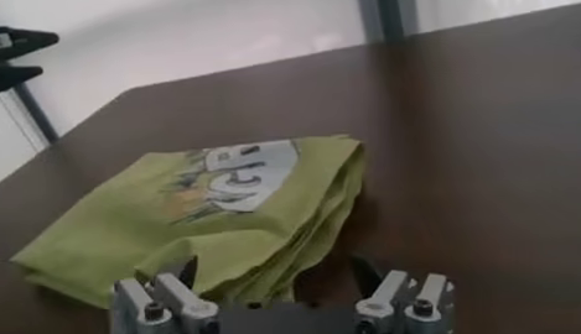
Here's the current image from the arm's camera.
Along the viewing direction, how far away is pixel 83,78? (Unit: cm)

approx. 113.3 cm

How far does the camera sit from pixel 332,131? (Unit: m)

approx. 0.451 m

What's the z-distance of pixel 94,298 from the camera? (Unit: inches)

approx. 12.8 in

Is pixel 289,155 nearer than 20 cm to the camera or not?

nope

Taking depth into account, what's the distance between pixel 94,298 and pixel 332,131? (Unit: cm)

approx. 28.4 cm

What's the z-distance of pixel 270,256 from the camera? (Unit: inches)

approx. 10.7 in

